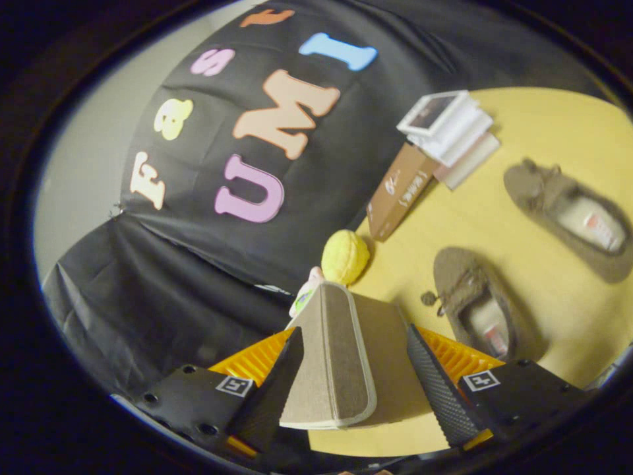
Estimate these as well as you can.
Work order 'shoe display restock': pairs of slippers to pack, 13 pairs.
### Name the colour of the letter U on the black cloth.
The letter U is purple.

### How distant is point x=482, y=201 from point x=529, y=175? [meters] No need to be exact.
approx. 0.15 m

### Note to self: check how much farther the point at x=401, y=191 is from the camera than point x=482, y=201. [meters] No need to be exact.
approx. 0.18 m

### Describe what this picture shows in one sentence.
A fisheye view shows a gripper with black and yellow jaws around a brownish box-like object on a light yellow table, with a pair of brown shoes, some small boxes and a yellow ball nearby, and colourful letters on a black cloth behind.

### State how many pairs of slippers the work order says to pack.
13 pairs

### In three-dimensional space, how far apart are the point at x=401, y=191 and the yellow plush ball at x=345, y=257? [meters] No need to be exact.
approx. 0.24 m

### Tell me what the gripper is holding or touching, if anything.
A brownish-grey box-like object with light edging is between the gripper's jaws.

